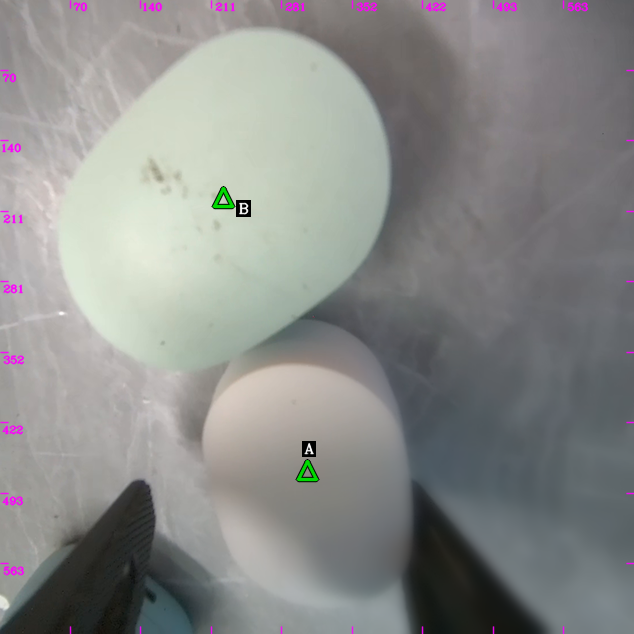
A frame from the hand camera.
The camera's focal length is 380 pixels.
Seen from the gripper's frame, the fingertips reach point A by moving 7 mm to the right, 24 mm up and 11 mm back.
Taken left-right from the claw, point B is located 7 mm to the left.
